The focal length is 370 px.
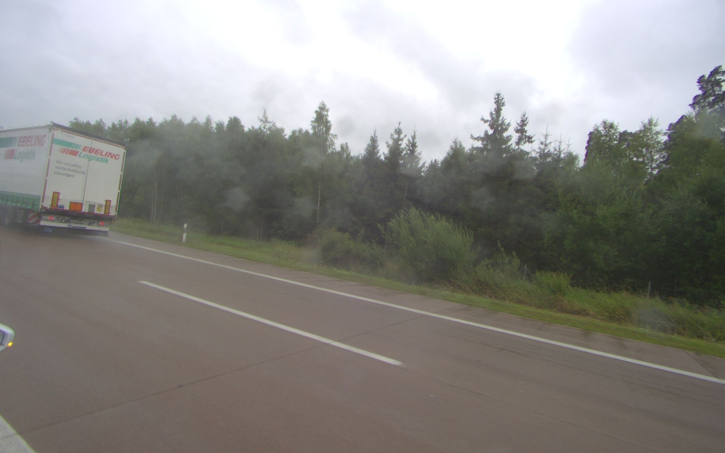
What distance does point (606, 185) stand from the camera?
20.2 metres

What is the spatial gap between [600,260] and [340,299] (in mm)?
16380

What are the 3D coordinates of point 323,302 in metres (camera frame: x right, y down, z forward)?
(-0.92, 1.40, 8.30)

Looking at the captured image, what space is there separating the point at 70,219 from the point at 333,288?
30.5 ft

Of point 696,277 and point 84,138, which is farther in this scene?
point 696,277

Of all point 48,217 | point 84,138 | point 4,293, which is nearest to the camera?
point 4,293

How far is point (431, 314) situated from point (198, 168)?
41.3m

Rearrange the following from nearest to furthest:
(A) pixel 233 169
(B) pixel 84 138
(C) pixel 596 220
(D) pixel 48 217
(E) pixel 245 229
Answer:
(B) pixel 84 138
(D) pixel 48 217
(C) pixel 596 220
(E) pixel 245 229
(A) pixel 233 169

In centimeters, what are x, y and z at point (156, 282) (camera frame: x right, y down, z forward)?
(-438, 94, 788)

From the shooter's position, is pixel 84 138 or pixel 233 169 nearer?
pixel 84 138

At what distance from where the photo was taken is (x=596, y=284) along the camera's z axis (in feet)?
68.1

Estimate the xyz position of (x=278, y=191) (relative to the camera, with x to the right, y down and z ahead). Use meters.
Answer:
(-8.57, -4.26, 37.03)

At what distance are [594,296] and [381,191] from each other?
15737 mm

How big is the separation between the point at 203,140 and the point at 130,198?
34.4 meters

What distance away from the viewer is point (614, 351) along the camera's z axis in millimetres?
7259

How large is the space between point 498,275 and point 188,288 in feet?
49.7

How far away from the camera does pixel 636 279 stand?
22124mm

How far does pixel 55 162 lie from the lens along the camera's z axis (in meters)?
12.9

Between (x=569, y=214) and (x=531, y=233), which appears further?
(x=531, y=233)

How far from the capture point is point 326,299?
8606mm

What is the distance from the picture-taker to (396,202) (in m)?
28.4

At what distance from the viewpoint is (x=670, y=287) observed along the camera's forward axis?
22898 millimetres

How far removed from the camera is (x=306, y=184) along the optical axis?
3524 cm
